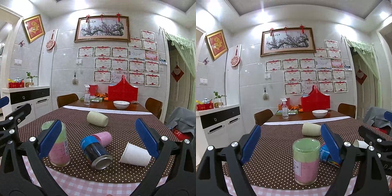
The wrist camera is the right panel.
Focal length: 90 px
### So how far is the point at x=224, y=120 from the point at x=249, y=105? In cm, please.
Around 54.8cm, point to point.

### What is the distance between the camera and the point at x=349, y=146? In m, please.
Close to 0.066m.

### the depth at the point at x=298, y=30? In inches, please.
Estimated at 55.5in.

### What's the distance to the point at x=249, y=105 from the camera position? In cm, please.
The point at x=249, y=105 sits about 147.5cm away.

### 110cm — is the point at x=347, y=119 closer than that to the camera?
yes

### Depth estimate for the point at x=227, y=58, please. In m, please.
Depth: 1.407m.

